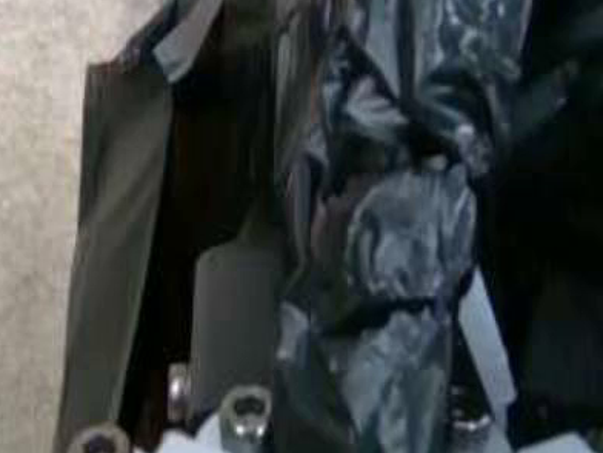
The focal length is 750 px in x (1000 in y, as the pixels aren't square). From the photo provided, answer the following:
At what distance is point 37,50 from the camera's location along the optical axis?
46.6 cm

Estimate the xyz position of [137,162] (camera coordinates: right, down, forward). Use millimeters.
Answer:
(-34, -10, 153)

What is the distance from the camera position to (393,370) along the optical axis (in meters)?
0.090

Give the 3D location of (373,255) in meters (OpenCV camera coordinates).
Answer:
(0.008, 0.003, 0.091)

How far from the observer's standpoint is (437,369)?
3.67 inches

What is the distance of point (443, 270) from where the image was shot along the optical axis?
93 millimetres

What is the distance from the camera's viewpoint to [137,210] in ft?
0.483

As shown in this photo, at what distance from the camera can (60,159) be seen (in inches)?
18.09

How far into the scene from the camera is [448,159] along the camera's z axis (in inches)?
3.80

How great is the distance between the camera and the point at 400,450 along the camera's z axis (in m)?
0.089

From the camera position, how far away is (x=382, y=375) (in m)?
0.089

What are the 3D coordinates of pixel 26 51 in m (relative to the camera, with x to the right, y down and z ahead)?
(-0.174, -0.083, 0.461)
